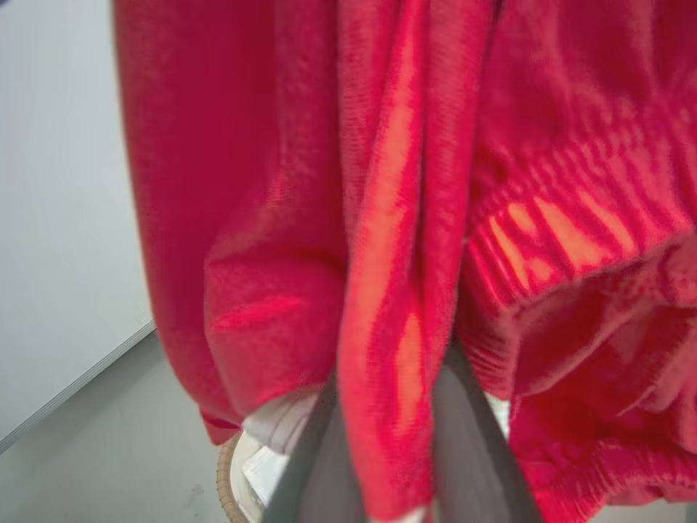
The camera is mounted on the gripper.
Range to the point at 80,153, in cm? 43.5 cm.
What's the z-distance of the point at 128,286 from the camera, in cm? 54.1 cm.
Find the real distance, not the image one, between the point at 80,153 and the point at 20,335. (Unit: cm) 23.8 cm.
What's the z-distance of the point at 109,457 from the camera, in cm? 53.3 cm.
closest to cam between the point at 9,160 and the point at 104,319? The point at 9,160.
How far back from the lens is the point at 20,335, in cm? 46.8 cm.
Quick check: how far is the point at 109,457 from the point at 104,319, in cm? 19.8 cm.
